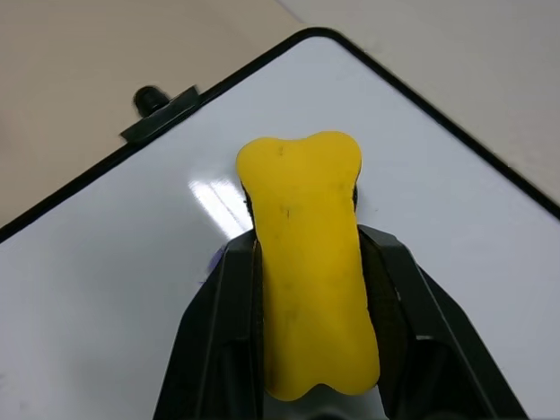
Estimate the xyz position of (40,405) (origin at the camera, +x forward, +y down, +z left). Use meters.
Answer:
(0.097, 0.055, 0.067)

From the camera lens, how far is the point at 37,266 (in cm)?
11.1

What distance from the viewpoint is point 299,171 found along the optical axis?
9.7 cm

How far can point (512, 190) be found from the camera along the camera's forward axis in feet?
0.381

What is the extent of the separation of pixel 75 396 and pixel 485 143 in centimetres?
15.8

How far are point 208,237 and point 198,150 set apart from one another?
3.3 centimetres

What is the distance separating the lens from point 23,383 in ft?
0.326

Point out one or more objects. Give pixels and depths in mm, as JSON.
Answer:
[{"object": "small black knob", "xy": [153, 100], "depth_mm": 135}, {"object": "eraser", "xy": [304, 255], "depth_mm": 86}]

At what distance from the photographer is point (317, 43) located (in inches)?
5.54

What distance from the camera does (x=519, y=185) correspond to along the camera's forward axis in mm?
117

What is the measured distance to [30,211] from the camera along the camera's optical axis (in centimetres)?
12.0

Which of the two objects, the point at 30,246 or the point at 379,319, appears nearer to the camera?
the point at 379,319

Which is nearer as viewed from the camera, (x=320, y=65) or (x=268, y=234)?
(x=268, y=234)

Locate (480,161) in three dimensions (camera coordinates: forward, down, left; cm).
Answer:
(12.0, -1.6, -6.8)

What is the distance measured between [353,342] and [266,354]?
20mm

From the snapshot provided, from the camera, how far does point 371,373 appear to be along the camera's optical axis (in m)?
0.077
